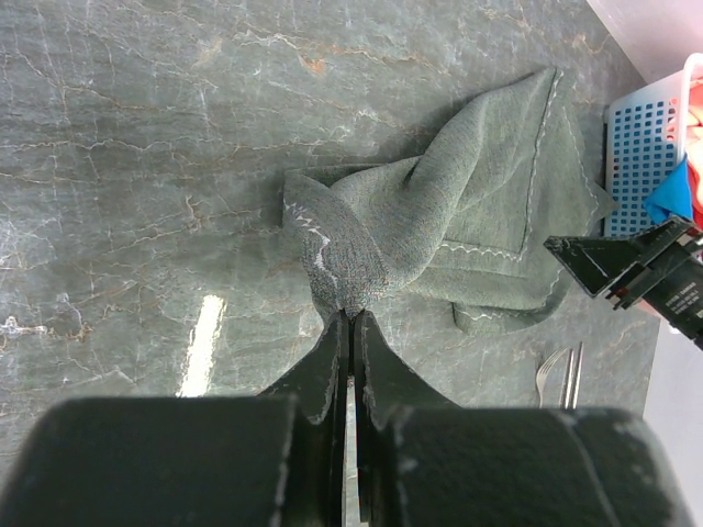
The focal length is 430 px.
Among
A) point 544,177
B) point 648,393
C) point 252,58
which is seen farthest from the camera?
point 648,393

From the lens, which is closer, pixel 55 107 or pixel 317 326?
pixel 55 107

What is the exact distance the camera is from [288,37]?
297mm

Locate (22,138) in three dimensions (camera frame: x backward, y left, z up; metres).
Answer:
(-0.215, 0.169, 0.064)

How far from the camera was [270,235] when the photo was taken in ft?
1.00

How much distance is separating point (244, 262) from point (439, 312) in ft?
0.69

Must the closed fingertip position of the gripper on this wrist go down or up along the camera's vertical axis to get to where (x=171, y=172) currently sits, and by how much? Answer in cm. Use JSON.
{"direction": "up", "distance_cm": 7.5}

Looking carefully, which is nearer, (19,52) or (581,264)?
(19,52)

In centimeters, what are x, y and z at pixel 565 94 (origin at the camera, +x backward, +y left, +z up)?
(-50.9, -24.7, 20.4)

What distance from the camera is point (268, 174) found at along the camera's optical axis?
29.8 centimetres

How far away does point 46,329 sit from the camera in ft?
0.75

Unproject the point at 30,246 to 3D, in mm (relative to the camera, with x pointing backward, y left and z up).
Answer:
(-221, 170, 10)

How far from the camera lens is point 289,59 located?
29.9 cm

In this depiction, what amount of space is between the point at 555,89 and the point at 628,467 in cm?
54.7

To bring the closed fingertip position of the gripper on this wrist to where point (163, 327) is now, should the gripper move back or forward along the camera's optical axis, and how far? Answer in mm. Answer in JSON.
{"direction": "forward", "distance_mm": 116}

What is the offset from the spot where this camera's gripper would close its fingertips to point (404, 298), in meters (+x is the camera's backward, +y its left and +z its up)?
(-0.242, -0.044, -0.011)

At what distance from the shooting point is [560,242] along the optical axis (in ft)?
1.47

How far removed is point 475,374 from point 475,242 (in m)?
0.15

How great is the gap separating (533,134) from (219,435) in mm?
511

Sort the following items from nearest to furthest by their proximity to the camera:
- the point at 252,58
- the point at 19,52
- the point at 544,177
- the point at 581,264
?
the point at 19,52
the point at 252,58
the point at 581,264
the point at 544,177

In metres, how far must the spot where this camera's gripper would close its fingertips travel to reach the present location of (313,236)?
0.04

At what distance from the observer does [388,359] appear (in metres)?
0.10

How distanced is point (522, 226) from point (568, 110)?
0.547ft

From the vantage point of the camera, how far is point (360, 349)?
10.6cm

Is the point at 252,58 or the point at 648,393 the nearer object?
the point at 252,58

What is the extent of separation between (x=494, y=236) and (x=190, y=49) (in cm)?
32.4

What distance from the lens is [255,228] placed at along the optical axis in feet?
0.97
